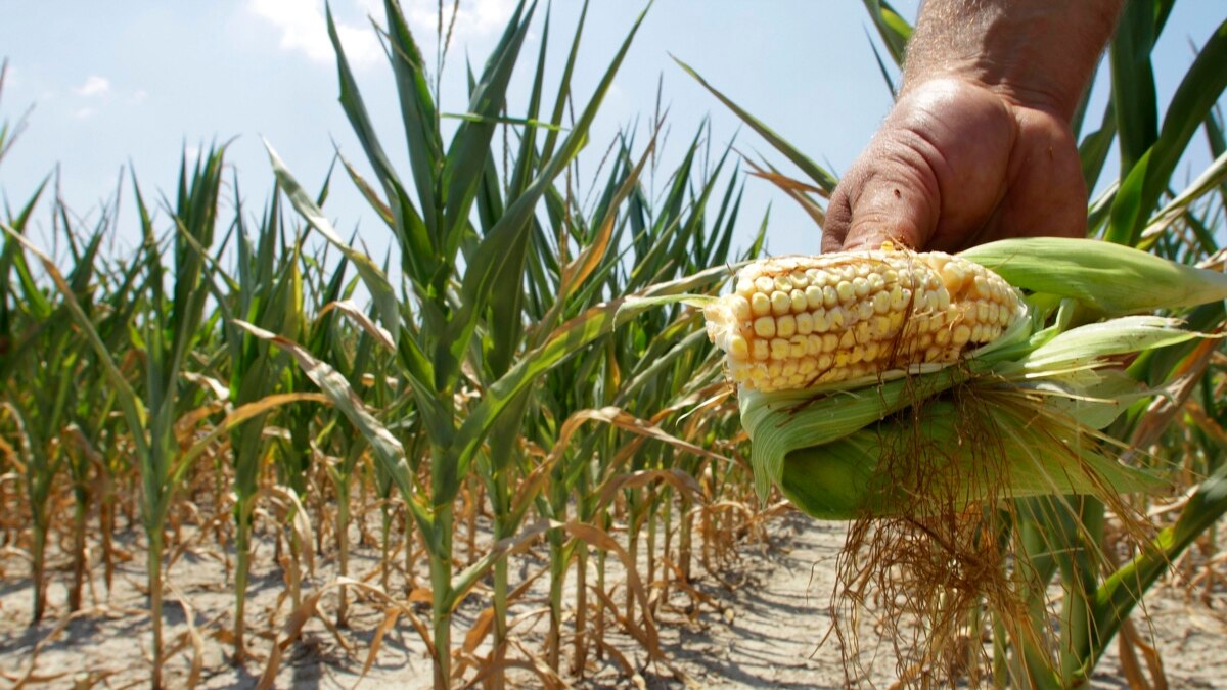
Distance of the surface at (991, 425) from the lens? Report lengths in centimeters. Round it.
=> 44 cm
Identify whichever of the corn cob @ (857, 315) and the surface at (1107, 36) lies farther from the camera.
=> The surface at (1107, 36)
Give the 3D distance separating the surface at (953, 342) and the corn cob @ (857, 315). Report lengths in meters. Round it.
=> 0.04 m
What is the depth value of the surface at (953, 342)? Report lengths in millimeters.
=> 448 mm
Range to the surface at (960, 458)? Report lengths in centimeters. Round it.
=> 45 cm
